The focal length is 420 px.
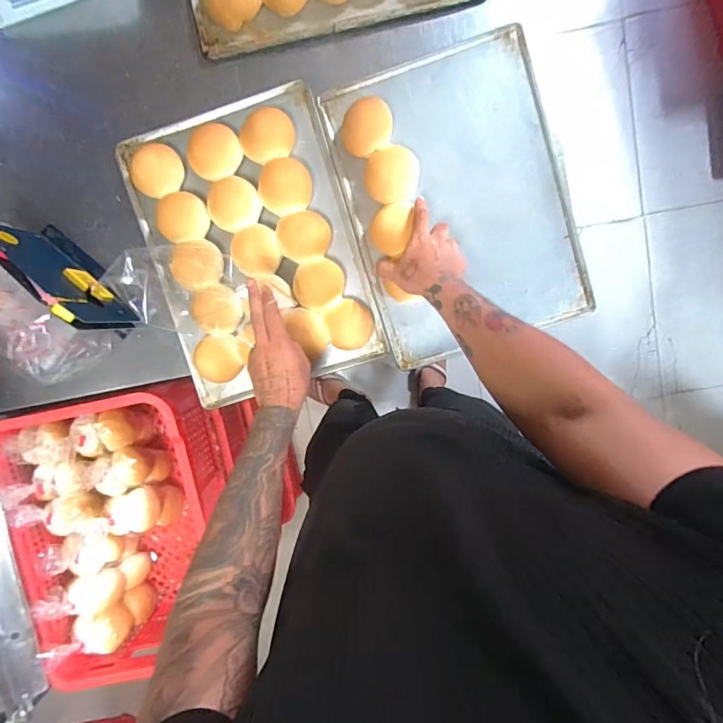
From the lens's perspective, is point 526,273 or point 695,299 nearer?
point 526,273

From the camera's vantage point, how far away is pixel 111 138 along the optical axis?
0.680 metres

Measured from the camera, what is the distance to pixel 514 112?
643 mm

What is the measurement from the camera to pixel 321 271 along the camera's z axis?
25.42 inches

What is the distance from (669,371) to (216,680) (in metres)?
1.575

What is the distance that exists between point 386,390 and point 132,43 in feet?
3.500

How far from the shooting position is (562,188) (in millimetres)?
657

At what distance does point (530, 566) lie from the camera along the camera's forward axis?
0.234 m

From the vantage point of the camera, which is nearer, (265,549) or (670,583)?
(670,583)

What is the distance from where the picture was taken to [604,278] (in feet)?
4.748

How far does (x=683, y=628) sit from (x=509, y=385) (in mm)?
265

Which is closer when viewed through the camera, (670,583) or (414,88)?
(670,583)

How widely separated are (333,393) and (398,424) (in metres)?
0.950

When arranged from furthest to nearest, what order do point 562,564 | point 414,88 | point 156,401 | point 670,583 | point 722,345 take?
1. point 722,345
2. point 156,401
3. point 414,88
4. point 562,564
5. point 670,583

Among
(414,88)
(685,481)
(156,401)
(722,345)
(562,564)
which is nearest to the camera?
(562,564)

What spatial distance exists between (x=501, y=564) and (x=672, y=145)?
5.593 feet

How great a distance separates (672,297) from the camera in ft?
4.451

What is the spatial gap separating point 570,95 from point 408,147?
3.867 ft

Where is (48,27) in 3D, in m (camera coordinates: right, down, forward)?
(-0.478, -0.511, 0.639)

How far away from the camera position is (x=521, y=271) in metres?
0.671

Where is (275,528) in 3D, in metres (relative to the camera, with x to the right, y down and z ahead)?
(-0.095, 0.185, 0.462)

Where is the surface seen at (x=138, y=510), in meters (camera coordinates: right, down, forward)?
(-0.433, 0.290, 0.811)

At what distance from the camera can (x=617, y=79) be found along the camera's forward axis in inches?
52.61
